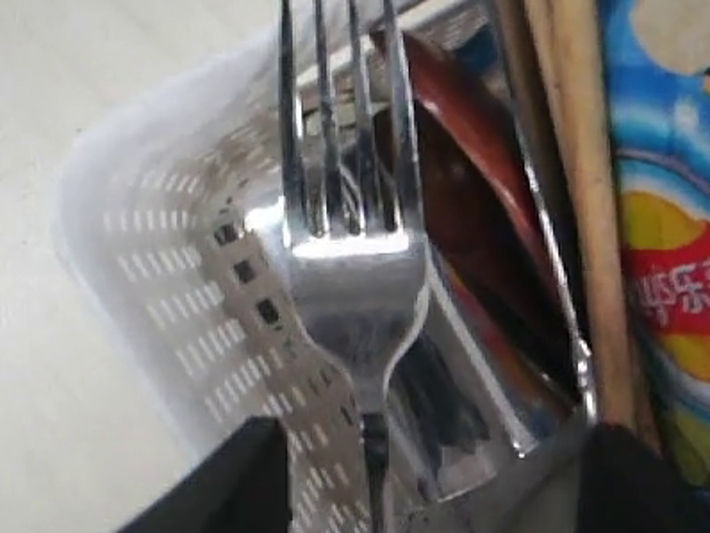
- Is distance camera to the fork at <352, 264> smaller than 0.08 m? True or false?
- false
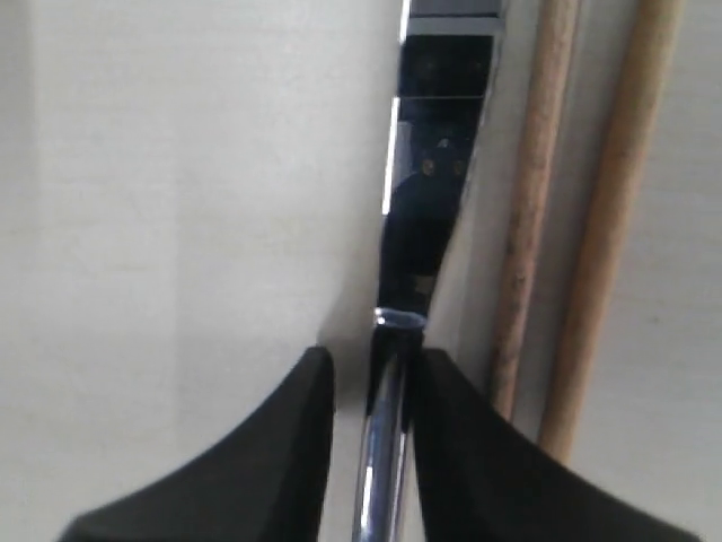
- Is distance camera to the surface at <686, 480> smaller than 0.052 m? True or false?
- false
